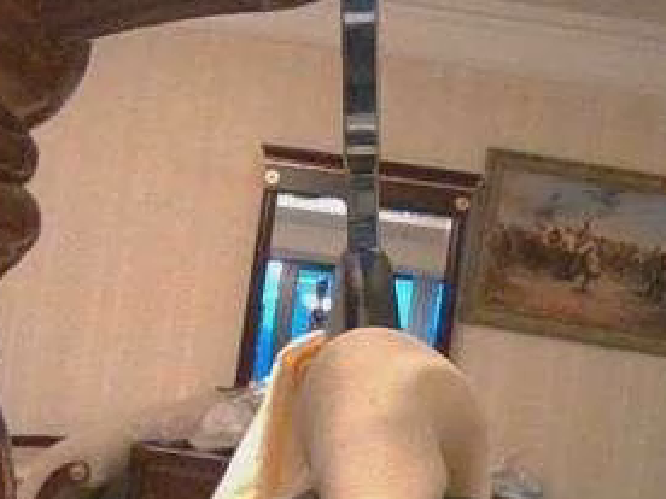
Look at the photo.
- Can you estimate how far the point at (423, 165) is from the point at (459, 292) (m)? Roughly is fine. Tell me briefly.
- About 0.5 metres.
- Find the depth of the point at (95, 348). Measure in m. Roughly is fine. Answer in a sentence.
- It's 3.3 metres away.
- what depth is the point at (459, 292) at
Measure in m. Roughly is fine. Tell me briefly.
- Depth: 3.3 metres.
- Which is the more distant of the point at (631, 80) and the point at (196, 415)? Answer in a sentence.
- The point at (631, 80) is more distant.
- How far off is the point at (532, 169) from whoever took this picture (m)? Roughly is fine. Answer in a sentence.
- Its depth is about 3.4 metres.
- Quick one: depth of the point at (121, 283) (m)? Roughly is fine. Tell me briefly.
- Around 3.3 metres.
